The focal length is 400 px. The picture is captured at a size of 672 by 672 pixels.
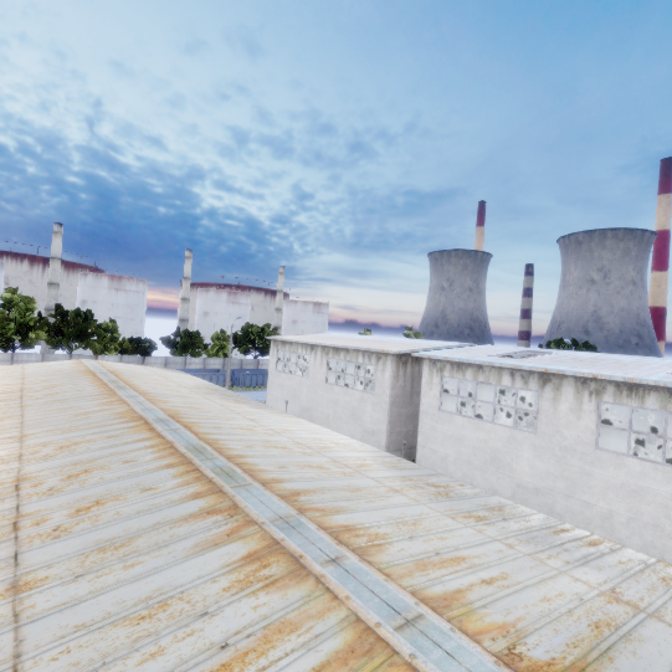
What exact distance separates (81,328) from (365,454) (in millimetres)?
50678

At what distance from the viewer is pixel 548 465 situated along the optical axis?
18.8 m

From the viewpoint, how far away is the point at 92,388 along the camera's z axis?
57.7 feet

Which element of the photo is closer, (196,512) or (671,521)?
(196,512)

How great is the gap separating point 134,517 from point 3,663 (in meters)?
2.77

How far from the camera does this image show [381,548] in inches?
247

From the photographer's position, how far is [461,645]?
170 inches

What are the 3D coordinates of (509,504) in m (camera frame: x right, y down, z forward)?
(4.29, 4.21, 10.07)

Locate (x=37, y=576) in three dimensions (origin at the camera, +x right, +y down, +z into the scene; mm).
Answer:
(-4006, 3247, 5269)

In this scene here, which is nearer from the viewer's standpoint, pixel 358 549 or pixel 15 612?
pixel 15 612

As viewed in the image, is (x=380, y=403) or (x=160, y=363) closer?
(x=380, y=403)

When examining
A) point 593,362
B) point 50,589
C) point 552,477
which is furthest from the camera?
point 593,362

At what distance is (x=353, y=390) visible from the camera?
29.5 m

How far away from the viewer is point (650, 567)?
25.0 ft

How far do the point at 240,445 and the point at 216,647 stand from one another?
23.1 feet

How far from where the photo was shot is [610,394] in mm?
17036

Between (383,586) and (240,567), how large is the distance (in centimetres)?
194

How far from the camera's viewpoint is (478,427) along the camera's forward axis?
70.8 ft

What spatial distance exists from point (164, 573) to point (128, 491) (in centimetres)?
294

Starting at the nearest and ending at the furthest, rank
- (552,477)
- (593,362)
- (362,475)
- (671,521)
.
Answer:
(362,475) → (671,521) → (552,477) → (593,362)

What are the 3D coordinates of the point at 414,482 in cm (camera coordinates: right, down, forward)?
(203, 385, 1052)

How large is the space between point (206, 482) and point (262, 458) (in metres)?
2.20

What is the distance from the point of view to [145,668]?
3.95m
